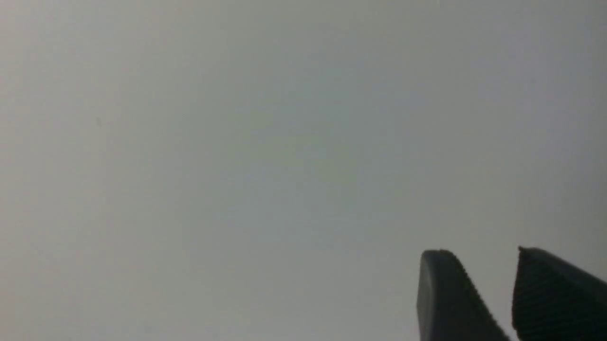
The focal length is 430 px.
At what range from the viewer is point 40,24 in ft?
1.481

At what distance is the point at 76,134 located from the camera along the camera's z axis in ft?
1.532

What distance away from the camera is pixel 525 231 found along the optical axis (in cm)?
43.2

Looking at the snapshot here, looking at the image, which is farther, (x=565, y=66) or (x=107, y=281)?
(x=107, y=281)

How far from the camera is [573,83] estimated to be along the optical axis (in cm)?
41.2

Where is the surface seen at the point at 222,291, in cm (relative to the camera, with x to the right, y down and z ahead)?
(-9.9, 12.5, 47.6)

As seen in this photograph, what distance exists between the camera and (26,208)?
487mm

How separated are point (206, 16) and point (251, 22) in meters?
0.046

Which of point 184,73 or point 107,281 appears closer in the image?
point 184,73

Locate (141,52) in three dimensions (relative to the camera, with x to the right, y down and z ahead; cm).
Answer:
(-17.7, -13.0, 44.6)

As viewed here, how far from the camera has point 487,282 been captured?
442mm

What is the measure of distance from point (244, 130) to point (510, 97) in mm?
266

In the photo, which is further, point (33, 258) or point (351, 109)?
point (33, 258)

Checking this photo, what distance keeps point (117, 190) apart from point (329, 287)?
0.254m

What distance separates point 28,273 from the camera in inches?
19.58

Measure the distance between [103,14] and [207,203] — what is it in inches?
8.69

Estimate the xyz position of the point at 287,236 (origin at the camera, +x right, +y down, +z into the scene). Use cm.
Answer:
(-2.7, 6.3, 46.0)

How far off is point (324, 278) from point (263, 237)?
0.079m

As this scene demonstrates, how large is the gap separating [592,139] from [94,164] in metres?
0.511

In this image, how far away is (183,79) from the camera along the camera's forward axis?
1.464 feet

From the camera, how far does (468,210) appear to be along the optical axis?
43.6cm
